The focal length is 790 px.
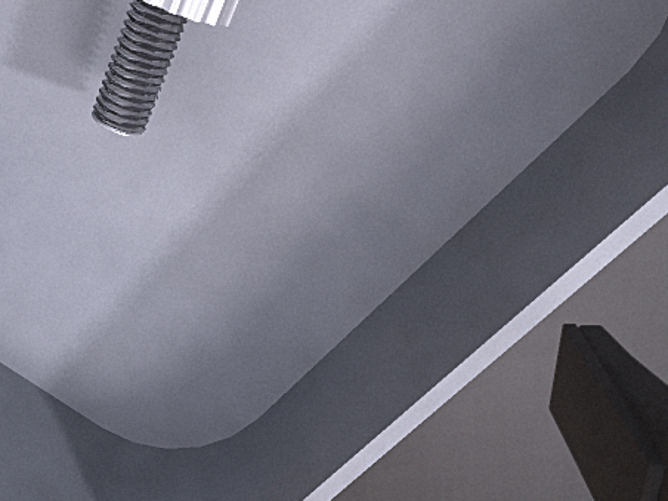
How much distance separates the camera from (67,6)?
221 mm

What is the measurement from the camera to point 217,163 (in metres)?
0.25

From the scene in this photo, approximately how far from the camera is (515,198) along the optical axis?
0.812ft

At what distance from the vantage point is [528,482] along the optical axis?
31.8 cm

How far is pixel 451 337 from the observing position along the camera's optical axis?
0.746 feet

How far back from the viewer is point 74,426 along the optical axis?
11.00 inches

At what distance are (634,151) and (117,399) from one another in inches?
7.49

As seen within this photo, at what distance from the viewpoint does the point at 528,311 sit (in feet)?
0.69

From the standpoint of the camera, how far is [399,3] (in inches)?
8.96

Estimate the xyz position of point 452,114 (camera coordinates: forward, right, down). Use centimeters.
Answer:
(24.4, 3.6, -4.2)

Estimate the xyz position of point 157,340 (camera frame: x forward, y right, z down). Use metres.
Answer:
(0.274, -0.062, 0.031)

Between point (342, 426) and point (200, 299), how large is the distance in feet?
0.21

